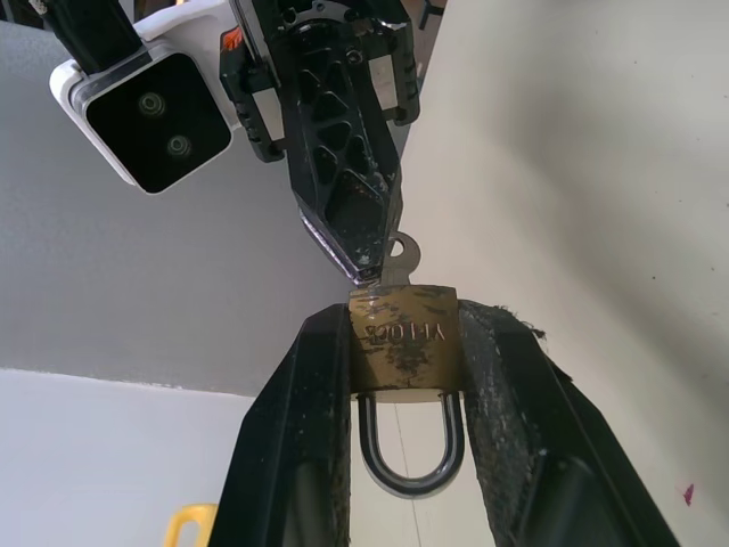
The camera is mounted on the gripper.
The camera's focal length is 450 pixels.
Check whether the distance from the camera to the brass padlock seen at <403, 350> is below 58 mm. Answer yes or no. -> no
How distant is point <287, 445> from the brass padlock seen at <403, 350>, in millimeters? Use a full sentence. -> The straight-line distance between the brass padlock seen at <403, 350> and point <287, 445> is 34 mm.
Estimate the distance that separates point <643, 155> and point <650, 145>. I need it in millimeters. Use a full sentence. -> The distance separating point <643, 155> and point <650, 145> is roughly 5 mm.
